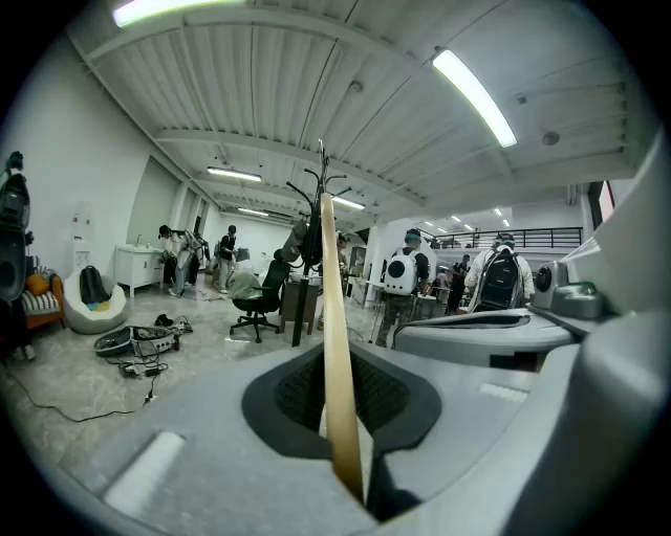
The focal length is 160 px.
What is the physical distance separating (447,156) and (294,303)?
10.386 feet

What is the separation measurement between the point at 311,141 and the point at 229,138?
4.562 ft

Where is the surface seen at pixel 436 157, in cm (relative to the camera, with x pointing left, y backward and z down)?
(-156.0, -191.5, -168.2)

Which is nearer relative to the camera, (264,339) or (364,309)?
(264,339)

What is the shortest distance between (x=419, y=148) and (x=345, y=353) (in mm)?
2808

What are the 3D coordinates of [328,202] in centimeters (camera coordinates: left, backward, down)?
(0.7, -15.8, -6.7)

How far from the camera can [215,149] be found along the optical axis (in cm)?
223.6

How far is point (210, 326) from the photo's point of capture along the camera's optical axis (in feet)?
5.873

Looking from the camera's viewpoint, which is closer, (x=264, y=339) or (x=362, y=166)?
(x=264, y=339)

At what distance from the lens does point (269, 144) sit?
2.138 metres

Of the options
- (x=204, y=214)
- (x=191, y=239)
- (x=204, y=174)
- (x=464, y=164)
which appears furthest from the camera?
(x=204, y=214)

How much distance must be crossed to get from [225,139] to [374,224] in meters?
4.569

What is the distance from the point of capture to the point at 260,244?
18.050ft

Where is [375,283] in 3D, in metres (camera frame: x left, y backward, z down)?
(-1.177, -4.522, 0.500)

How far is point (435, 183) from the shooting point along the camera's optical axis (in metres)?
2.587

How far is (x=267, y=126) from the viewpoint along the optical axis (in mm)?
1847

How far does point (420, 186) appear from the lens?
112.73 inches

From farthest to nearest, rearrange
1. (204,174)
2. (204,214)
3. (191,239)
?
(204,214) → (204,174) → (191,239)

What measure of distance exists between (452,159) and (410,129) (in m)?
0.874

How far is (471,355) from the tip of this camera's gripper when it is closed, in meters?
0.079

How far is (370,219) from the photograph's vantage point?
5116 mm

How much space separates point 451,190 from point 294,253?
3392 millimetres

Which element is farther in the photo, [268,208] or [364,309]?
[268,208]

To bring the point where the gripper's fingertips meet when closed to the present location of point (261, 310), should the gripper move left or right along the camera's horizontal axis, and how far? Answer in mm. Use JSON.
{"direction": "left", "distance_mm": 956}

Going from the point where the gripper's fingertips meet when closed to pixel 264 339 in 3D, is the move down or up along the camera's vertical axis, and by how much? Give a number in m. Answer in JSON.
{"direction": "down", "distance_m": 0.918}

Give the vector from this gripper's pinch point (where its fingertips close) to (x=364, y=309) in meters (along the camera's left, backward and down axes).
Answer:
(-0.805, -4.228, 1.171)

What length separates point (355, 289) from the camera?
16.052 ft
